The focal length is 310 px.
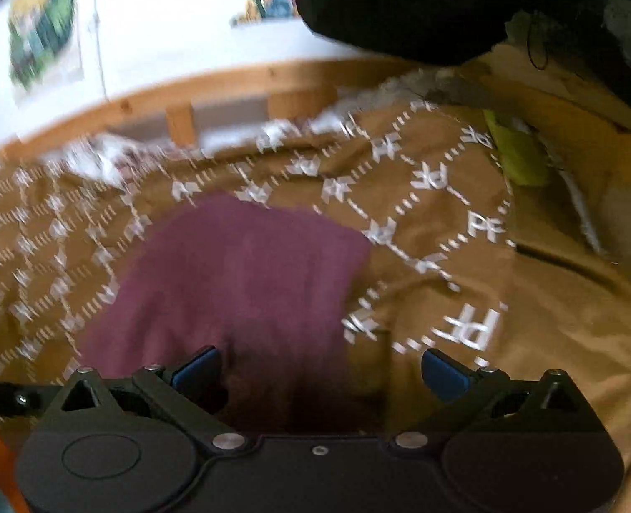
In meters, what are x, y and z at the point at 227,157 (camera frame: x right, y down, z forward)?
(-0.116, -0.132, 0.386)

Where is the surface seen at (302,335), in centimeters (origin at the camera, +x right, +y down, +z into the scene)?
(-0.9, 5.4, 21.1)

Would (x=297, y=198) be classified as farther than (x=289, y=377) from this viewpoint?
Yes

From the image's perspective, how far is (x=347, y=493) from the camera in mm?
40

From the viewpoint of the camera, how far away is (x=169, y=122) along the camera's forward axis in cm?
50.4

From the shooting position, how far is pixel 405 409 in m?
0.152

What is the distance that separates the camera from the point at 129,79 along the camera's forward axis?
0.489 m

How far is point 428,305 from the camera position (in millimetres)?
193

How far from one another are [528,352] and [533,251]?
3.97 inches

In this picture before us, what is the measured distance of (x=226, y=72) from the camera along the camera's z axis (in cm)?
46.2

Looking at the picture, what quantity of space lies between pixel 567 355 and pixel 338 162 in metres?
0.291

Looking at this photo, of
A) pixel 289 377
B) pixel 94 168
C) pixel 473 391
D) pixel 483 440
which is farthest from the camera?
pixel 94 168

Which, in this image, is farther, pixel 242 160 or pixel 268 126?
pixel 268 126

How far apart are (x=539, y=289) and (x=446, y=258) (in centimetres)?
7.8

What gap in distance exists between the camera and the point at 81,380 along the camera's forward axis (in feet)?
0.219

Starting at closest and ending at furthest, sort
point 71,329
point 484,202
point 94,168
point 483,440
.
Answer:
point 483,440, point 484,202, point 71,329, point 94,168

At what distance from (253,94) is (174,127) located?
162 mm

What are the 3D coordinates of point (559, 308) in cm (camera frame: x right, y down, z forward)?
(17.6, 3.4, 17.1)

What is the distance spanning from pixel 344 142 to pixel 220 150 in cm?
17.0

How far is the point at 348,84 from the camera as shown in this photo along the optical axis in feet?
1.597

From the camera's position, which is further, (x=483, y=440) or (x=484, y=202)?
(x=484, y=202)

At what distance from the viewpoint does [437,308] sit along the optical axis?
18.8cm

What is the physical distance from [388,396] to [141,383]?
14.0 cm
